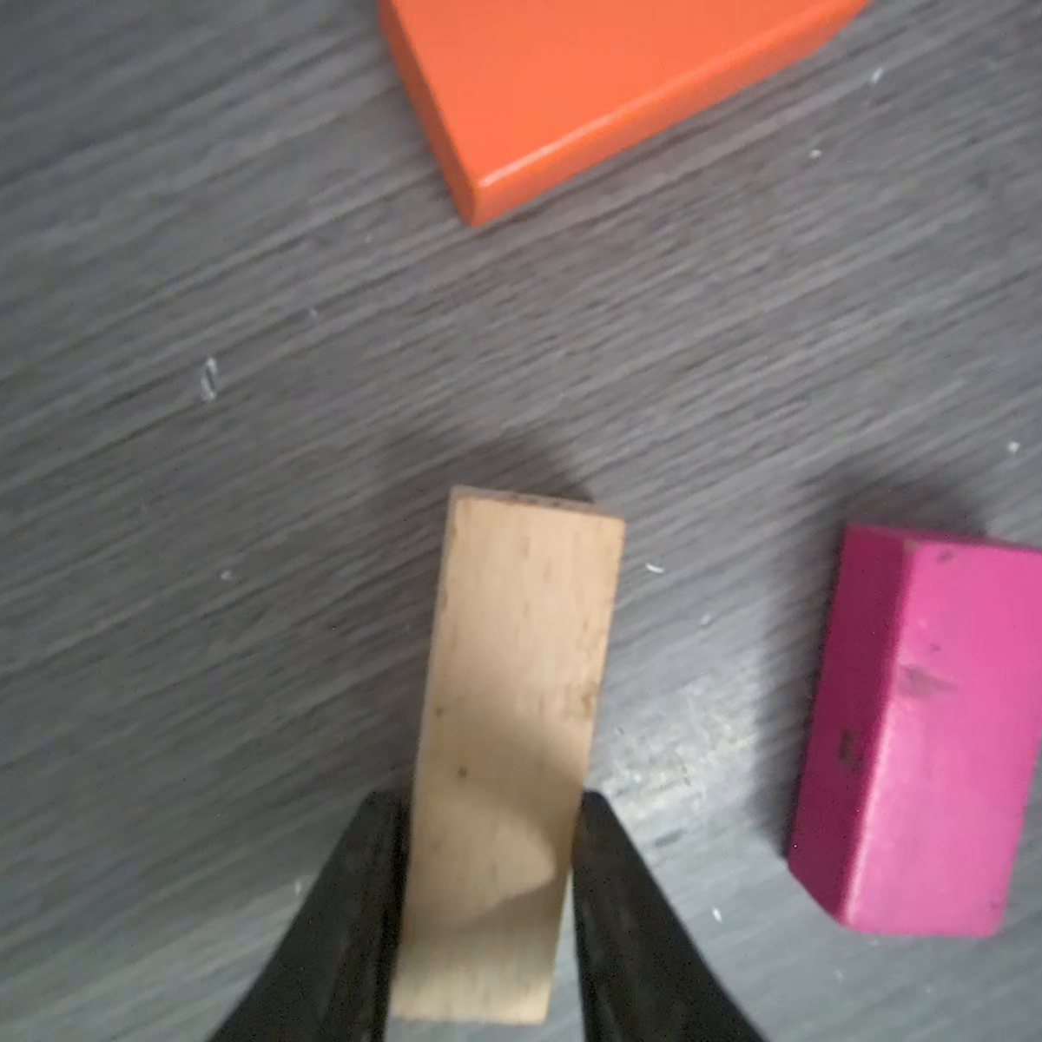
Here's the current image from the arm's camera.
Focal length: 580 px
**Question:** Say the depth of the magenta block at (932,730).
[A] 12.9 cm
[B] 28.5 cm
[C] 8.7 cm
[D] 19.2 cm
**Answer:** C

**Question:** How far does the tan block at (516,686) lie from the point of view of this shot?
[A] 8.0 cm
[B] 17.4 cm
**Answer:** A

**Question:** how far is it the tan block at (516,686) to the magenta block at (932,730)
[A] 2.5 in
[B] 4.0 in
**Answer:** A

